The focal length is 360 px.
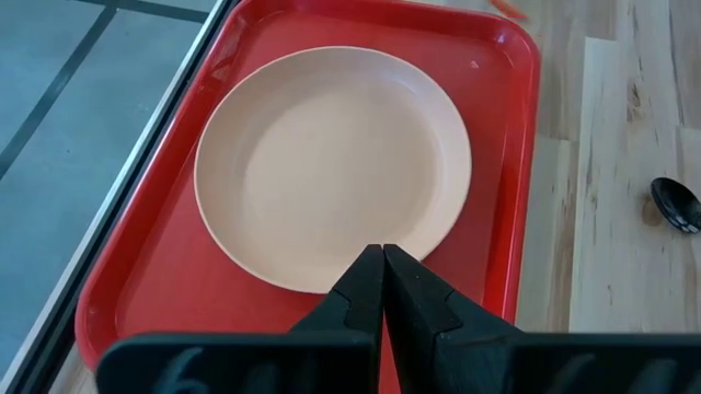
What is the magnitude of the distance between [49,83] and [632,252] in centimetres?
207.3

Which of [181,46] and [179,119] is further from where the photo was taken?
[181,46]

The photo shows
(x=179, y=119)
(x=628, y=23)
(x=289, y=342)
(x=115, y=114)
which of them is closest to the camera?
(x=289, y=342)

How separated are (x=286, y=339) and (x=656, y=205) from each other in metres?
0.391

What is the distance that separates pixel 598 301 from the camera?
0.299m

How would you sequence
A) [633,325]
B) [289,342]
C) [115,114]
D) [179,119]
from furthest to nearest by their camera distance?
[115,114] → [179,119] → [633,325] → [289,342]

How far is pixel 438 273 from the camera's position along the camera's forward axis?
1.027ft

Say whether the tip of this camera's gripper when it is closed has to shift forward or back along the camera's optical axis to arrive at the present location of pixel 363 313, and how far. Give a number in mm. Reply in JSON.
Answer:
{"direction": "back", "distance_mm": 46}

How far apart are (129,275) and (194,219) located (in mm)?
75

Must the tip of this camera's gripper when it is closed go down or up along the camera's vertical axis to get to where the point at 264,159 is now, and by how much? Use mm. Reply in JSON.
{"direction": "up", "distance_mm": 61}

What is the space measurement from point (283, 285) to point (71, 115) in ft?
5.520

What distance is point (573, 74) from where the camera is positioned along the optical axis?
0.388m

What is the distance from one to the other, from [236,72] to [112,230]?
21.4cm

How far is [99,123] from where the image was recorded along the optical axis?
144.3 cm

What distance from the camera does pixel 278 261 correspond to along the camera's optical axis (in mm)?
310

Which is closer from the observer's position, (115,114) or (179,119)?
(179,119)

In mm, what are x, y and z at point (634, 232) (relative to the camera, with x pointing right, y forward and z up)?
(256, 319, -29)

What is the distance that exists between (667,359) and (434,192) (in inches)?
11.72

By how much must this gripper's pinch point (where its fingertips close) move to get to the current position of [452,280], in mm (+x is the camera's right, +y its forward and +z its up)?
(77, 201, -51)

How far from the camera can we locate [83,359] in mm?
285

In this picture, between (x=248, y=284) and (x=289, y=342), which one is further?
(x=248, y=284)

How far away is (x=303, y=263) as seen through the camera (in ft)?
1.023

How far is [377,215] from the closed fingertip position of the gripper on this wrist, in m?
0.221

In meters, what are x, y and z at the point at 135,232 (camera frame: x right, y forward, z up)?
(-0.205, 0.331, -0.030)

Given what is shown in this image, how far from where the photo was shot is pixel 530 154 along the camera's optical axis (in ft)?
1.094

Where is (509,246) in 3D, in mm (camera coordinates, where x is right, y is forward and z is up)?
(135, 304, -40)

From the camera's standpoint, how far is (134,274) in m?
0.328
